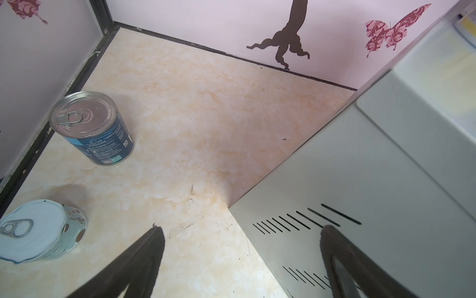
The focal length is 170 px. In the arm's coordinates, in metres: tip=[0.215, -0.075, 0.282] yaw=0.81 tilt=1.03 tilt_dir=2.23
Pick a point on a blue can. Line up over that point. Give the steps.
Blue can: at (98, 134)
Going straight down, the gripper lands at: (205, 246)
Error right in the picture ≈ -0.188 m
Error up in the picture ≈ 0.140 m
Picture right, in the arm's axes = (cos(yaw), sin(yaw)) = (cos(0.81), sin(0.81)) = (0.689, 0.724)
Picture up, in the arm's axes = (-sin(yaw), cos(yaw)) = (-0.724, 0.689)
Move = error right * picture right + error up * picture up = -0.188 * (0.689, 0.724) + 0.140 * (-0.724, 0.689) = (-0.231, -0.040) m
Goal = tip + move = (0.215, -0.075) + (-0.231, -0.040) = (-0.016, -0.115) m
Distance to move = sqrt((-0.231)^2 + (-0.040)^2) = 0.234 m
Lined up before the move (within 0.02 m)? 0.234 >= 0.02, so no
